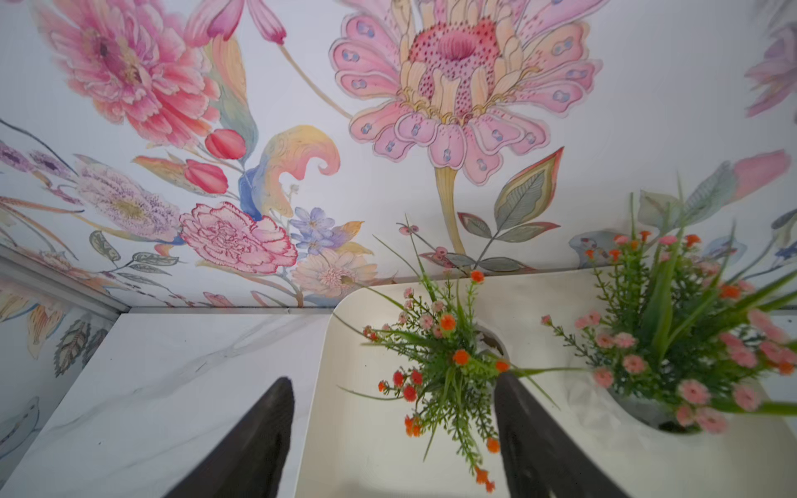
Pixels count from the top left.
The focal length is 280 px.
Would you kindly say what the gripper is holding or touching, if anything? The gripper doesn't appear to be holding anything, though it can't be ruled out that a finger is brushing a leaf.
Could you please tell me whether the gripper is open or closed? The gripper is open, with a clear gap between its two dark fingers.
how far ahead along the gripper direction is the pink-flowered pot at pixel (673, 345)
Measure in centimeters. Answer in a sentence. To be level with the pink-flowered pot at pixel (673, 345), the gripper must still advance 6.7 centimetres.
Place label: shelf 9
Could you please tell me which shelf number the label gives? The label gives shelf 9.
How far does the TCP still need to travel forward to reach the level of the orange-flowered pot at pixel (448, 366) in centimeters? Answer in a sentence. Only counting the approach direction, the orange-flowered pot at pixel (448, 366) is forward of the fingertip plane by 7.4 centimetres.
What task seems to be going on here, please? The gripper seems to be reaching towards some flowering plants, perhaps to pick up or arrange one of them.
